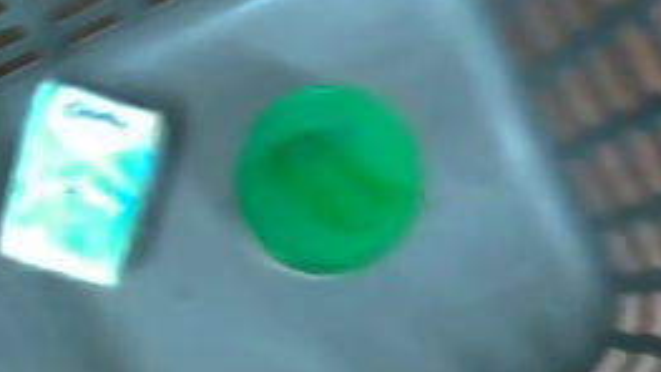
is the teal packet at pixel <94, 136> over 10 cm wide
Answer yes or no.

no

